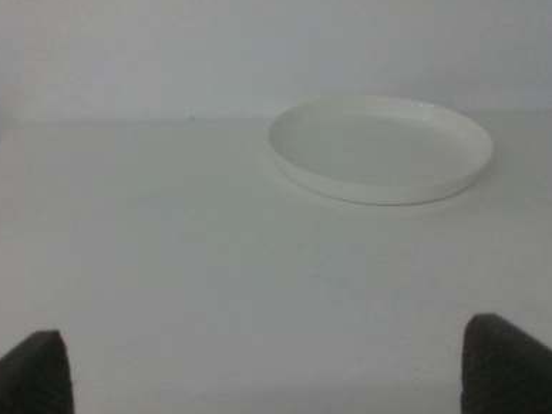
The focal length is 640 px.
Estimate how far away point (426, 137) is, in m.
0.58
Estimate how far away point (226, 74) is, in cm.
61.8
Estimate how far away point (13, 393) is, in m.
0.09
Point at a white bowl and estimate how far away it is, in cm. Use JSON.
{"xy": [380, 150], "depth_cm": 56.1}
